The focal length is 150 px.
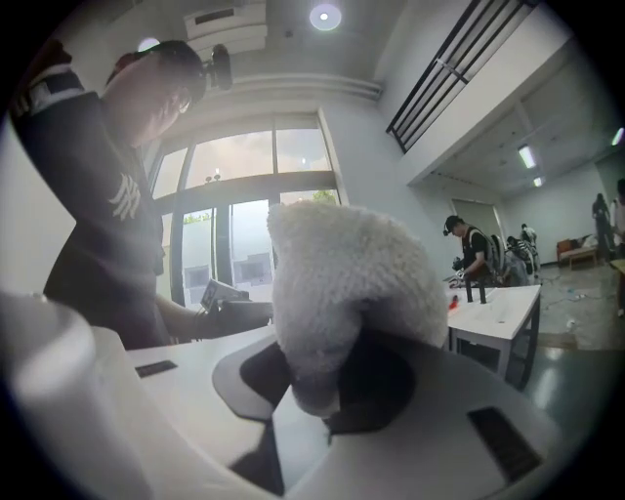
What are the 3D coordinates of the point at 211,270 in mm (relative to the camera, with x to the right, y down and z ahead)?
(-1423, 273, 1729)

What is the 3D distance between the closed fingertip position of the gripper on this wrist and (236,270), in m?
2.01

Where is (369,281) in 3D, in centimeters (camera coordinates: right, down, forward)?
(2.3, 1.4, 6.2)

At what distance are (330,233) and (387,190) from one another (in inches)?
94.09

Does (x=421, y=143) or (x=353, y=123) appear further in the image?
(x=353, y=123)

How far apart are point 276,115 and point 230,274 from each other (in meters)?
3.22

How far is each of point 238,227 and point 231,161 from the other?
1206 millimetres

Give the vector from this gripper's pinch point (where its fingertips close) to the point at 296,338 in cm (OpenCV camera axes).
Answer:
(-0.3, -0.9, -4.0)

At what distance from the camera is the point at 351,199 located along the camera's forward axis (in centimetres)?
189.7

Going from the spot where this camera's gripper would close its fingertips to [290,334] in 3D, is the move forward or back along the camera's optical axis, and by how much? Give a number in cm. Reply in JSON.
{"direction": "back", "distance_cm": 3.9}

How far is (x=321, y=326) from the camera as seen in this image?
6.3cm

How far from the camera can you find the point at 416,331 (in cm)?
6.2

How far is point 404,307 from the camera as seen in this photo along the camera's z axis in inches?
2.47

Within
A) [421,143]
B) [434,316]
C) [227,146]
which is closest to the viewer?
[434,316]

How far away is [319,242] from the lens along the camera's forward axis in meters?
0.07

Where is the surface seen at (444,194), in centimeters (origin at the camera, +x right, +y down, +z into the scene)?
(253.9, -109.3, 226.6)

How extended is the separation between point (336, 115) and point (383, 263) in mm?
3386

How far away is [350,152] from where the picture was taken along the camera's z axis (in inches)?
81.00

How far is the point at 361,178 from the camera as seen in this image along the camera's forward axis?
198.9 cm

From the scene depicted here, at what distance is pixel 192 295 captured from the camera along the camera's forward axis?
1.63 meters

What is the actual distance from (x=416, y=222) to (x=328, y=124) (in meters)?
2.25

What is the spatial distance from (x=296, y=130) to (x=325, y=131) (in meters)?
0.58

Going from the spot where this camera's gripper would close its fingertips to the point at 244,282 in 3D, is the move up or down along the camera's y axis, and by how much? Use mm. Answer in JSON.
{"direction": "down", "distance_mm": 380}

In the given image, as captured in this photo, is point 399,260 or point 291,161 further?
point 291,161

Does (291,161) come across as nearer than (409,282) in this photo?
No

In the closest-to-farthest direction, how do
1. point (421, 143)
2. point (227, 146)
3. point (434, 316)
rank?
1. point (434, 316)
2. point (421, 143)
3. point (227, 146)

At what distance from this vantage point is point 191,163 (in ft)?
6.36
